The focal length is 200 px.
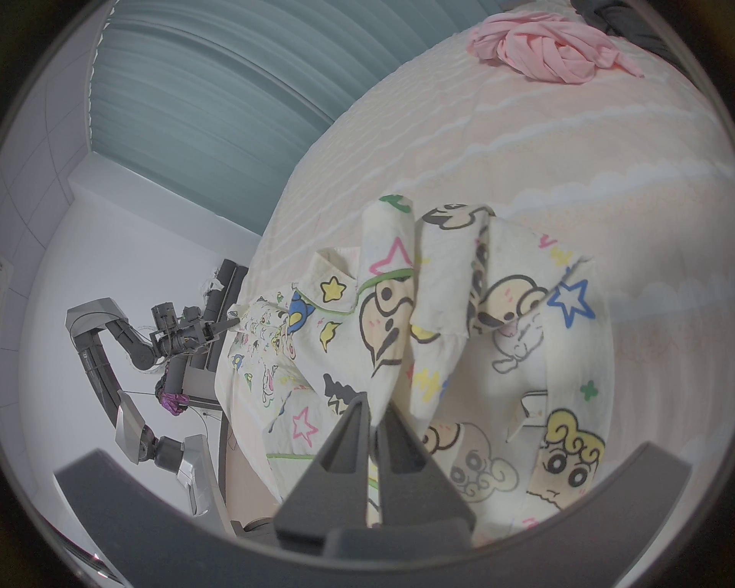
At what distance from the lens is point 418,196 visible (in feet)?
0.567

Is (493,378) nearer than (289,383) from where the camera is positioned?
Yes

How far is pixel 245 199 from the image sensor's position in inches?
65.94

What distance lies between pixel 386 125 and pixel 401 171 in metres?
0.221

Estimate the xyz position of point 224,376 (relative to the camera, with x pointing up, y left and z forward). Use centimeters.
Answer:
(-25.8, 44.6, 51.2)

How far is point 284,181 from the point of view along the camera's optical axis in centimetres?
152.1

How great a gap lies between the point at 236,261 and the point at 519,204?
244.4cm

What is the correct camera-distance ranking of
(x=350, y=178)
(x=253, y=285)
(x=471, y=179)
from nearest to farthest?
1. (x=471, y=179)
2. (x=350, y=178)
3. (x=253, y=285)

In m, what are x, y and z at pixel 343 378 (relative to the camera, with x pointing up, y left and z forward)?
(-0.043, 0.012, 0.097)

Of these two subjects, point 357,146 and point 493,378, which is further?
point 357,146

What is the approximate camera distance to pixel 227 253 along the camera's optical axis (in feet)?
6.214

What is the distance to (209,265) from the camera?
1.806m

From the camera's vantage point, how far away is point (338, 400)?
98 millimetres

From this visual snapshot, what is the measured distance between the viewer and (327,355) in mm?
111

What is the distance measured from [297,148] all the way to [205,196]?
3.971ft

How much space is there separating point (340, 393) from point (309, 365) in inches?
1.27

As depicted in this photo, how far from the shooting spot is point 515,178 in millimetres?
108

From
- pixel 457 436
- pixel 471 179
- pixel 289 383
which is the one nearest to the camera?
pixel 457 436

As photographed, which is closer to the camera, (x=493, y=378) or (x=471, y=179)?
(x=493, y=378)

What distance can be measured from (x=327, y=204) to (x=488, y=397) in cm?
37.0

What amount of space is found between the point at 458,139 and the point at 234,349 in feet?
1.790

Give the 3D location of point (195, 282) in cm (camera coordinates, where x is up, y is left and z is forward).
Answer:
(12.5, 186.6, 172.7)

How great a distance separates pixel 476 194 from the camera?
12.7 centimetres
